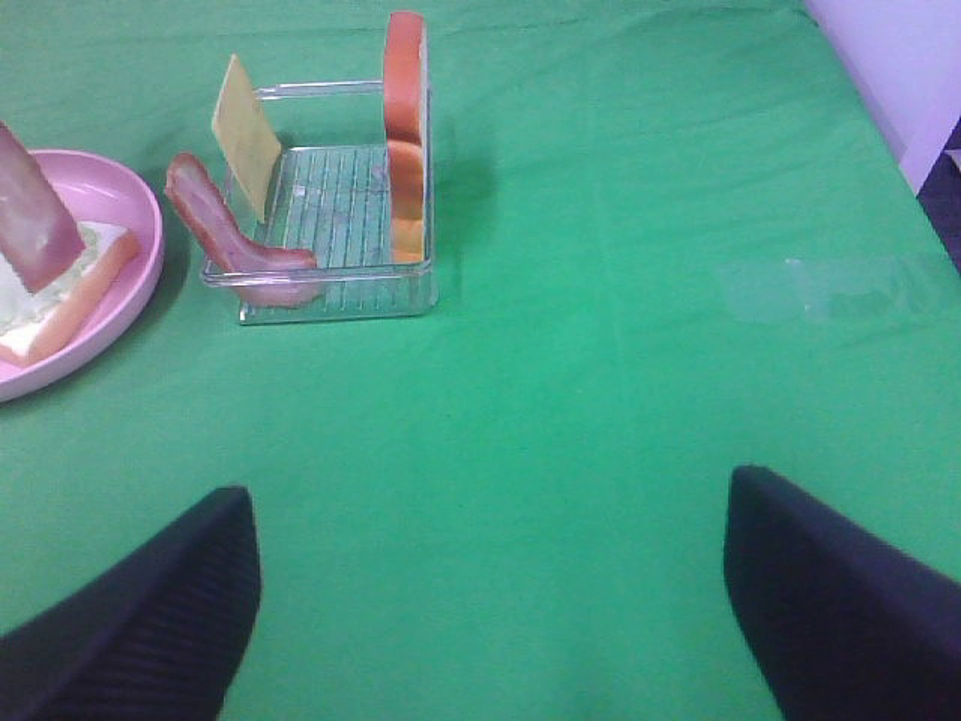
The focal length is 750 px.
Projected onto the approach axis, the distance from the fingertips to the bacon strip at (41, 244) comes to 31.0 centimeters.
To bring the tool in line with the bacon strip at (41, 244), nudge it left.
